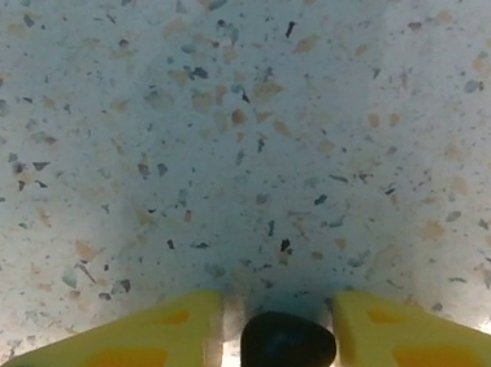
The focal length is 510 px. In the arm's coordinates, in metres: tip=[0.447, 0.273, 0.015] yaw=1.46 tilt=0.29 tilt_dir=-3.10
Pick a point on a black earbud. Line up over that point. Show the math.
Black earbud: pixel (281, 355)
Where the gripper would land: (277, 315)
Gap right in the image ~ 0.000 m
Gap up in the image ~ -0.004 m
Image right, in the arm's axes = (cos(yaw), sin(yaw)) = (cos(1.46), sin(1.46)) = (0.111, 0.994)
Image up, in the arm's axes = (-sin(yaw), cos(yaw)) = (-0.994, 0.111)
Move = gap right * image right + gap up * image up = 0.000 * (0.111, 0.994) + (-0.004) * (-0.994, 0.111) = (0.004, 0.000) m
New position = tip + move = (0.447, 0.273) + (0.004, 0.000) = (0.451, 0.273) m
Distance to move = sqrt(0.004**2 + 0.000**2) = 0.004 m
Lined up before moving (within 0.02 m)? 0.004 < 0.02, so yes
